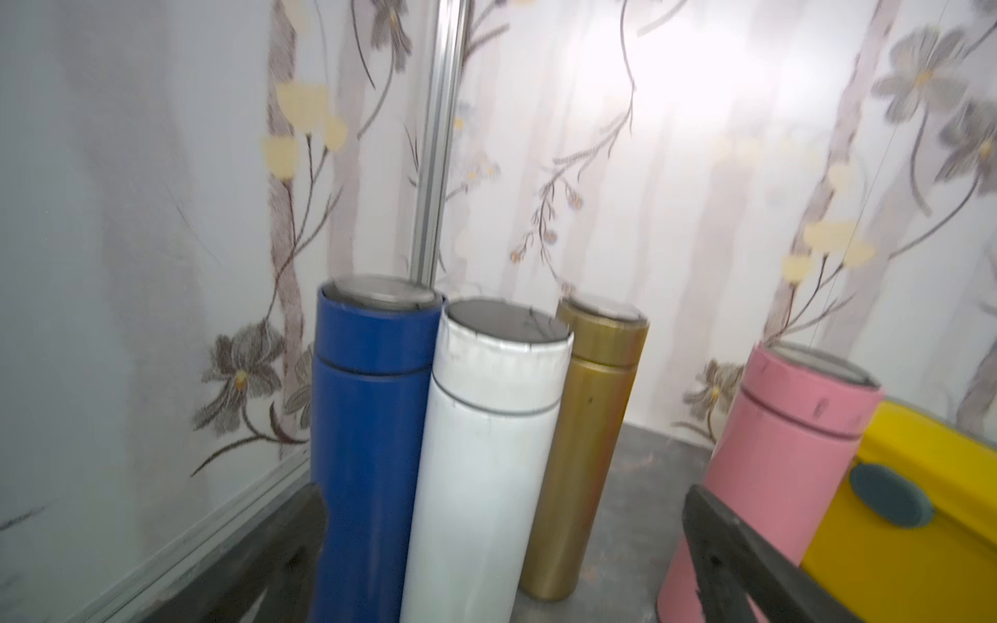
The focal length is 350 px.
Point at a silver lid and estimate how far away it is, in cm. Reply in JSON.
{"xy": [600, 306], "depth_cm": 22.8}
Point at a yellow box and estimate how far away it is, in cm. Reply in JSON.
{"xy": [901, 574], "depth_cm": 27.0}
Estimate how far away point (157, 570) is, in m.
0.270
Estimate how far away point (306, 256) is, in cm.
37.0
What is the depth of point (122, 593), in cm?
24.7
